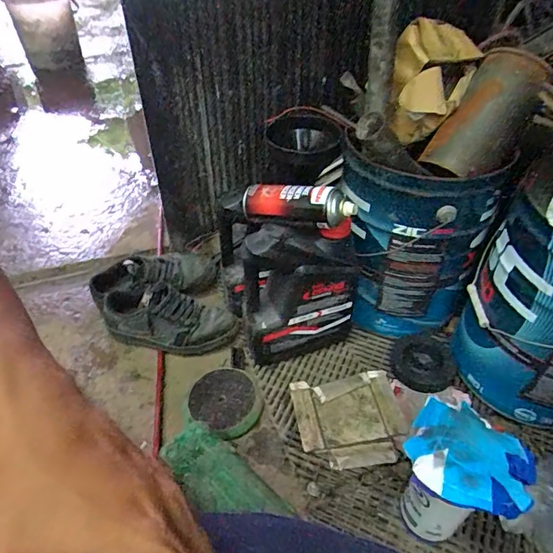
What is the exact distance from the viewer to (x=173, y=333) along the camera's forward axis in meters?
0.912

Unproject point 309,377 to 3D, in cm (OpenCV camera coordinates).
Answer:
(6.2, 19.1, 86.9)

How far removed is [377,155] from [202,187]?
0.461 meters

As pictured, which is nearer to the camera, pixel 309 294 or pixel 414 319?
pixel 309 294

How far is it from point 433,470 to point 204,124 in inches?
30.67

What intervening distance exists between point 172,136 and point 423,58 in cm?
51.1

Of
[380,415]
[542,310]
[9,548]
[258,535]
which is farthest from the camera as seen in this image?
[380,415]

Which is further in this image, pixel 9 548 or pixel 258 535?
pixel 258 535

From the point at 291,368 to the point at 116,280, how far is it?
41.2 cm

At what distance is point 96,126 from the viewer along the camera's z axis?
5.949ft

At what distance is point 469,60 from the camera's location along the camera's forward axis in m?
0.755

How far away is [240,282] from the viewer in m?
0.936

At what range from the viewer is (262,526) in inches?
14.83

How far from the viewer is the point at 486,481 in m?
0.499

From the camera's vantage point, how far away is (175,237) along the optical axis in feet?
3.683

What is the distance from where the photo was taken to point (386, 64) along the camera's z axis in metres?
0.752

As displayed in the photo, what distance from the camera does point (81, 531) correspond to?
0.211 metres

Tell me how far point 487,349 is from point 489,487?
31.9cm

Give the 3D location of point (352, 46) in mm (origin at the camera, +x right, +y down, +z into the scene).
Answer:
(168, -507, 1004)

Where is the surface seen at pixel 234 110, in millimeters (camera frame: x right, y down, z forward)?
(-87, -349, 958)

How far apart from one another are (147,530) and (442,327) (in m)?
0.798

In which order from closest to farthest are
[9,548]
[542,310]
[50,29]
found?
1. [9,548]
2. [542,310]
3. [50,29]

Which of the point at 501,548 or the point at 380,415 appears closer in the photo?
the point at 501,548
